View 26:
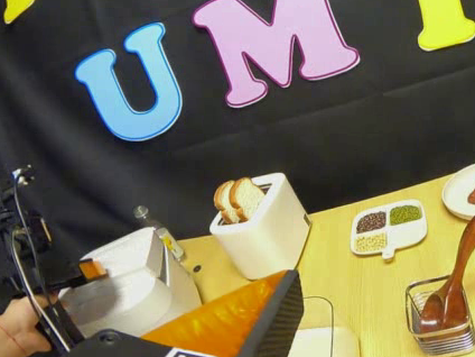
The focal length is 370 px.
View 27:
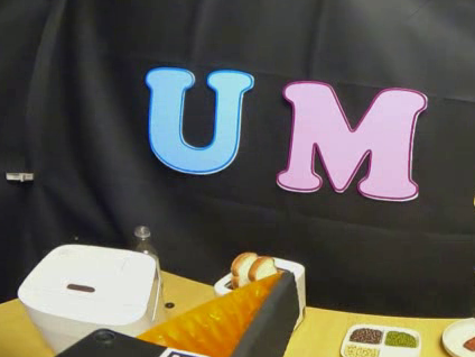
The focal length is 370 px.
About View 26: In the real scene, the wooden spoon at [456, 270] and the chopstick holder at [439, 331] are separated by 92 mm, point to point.
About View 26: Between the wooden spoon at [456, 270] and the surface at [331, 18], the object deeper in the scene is the surface at [331, 18].
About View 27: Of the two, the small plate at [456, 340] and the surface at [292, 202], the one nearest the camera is the small plate at [456, 340].
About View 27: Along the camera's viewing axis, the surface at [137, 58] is 943 mm out.
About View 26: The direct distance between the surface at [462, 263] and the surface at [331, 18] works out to 672 mm.
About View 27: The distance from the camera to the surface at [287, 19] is 847 mm.
